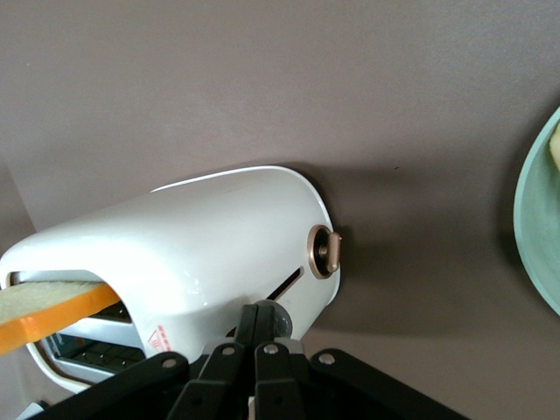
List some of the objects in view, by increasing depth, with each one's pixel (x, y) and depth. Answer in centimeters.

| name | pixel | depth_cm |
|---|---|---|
| white toaster | [182, 260] | 15.9 |
| bread slice | [31, 311] | 17.7 |
| light green plate | [536, 204] | 19.4 |

